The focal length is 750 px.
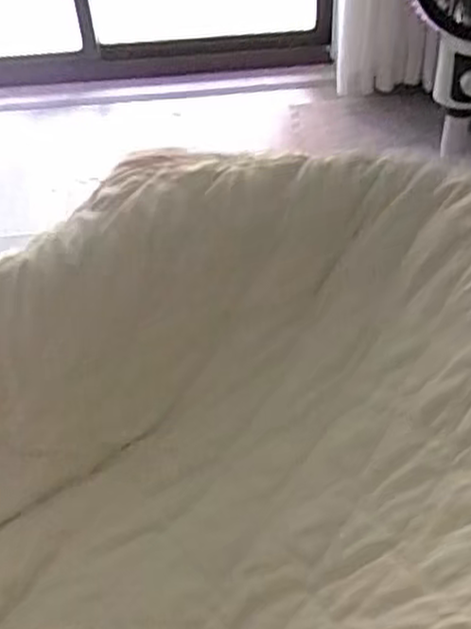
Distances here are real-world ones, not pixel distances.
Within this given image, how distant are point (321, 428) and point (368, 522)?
4.50 inches

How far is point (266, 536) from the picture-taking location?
0.63 metres

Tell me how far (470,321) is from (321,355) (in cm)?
14.8

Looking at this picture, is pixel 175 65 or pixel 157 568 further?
pixel 175 65

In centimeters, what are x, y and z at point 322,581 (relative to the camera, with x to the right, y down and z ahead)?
(6.7, 20.5, 58.0)

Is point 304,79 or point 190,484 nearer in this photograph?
point 190,484

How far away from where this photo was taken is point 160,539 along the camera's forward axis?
661 mm

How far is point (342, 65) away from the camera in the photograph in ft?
7.51

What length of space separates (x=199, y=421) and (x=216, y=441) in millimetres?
27

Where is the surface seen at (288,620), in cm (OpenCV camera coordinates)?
(4.1, 23.2, 57.3)

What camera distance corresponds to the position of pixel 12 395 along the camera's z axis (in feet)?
2.33

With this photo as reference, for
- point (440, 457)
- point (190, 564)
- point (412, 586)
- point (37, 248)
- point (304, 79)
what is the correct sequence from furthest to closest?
1. point (304, 79)
2. point (37, 248)
3. point (190, 564)
4. point (440, 457)
5. point (412, 586)

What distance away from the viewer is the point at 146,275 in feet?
2.41

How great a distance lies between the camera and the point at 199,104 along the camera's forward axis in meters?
2.39

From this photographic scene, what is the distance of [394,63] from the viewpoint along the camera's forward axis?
2.22 meters

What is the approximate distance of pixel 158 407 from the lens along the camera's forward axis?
0.73 metres

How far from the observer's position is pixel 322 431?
26.38 inches

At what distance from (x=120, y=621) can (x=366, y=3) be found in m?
2.54

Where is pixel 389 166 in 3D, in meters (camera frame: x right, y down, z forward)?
(0.155, -0.149, 0.755)

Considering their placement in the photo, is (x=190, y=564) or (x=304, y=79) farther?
(x=304, y=79)

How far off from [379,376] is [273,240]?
0.607 ft

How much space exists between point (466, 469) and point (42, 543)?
1.204ft

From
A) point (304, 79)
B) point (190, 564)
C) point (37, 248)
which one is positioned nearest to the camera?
point (190, 564)
